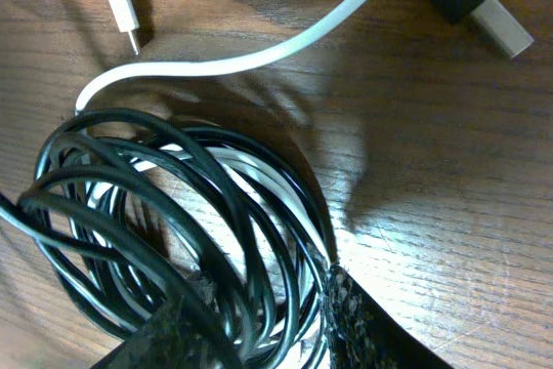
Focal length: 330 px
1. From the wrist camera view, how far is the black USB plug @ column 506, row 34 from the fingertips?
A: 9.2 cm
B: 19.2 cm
A
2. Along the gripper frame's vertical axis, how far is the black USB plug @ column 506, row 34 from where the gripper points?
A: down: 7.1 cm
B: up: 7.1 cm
B
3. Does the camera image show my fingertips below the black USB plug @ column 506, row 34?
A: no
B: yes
B
